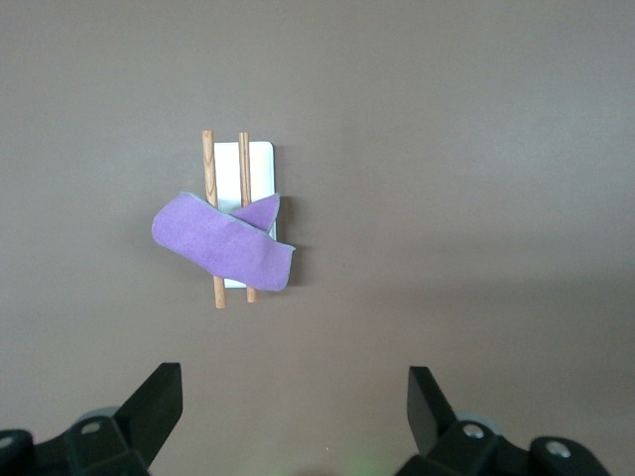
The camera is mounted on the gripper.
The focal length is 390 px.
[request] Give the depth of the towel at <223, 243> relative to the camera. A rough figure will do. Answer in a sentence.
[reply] Seen from the camera, the towel at <223, 243> lies at a depth of 51cm.
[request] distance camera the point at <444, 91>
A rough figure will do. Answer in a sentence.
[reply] The point at <444, 91> lies at roughly 61cm from the camera.
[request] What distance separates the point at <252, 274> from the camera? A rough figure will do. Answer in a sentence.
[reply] The distance from the camera to the point at <252, 274> is 54cm.
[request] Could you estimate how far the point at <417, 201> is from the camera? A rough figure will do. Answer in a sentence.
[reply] The point at <417, 201> is at a depth of 63cm.
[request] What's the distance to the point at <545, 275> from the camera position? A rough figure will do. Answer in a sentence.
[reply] From the lens, the point at <545, 275> is about 64cm away.
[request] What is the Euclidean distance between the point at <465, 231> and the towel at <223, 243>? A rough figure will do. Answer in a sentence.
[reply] The distance of the point at <465, 231> from the towel at <223, 243> is about 39cm.
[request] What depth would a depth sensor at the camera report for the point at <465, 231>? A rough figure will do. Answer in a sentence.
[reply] From where the picture was taken, the point at <465, 231> is about 63cm away.
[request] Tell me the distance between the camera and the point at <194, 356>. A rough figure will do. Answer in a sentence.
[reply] The camera sees the point at <194, 356> at a depth of 67cm.
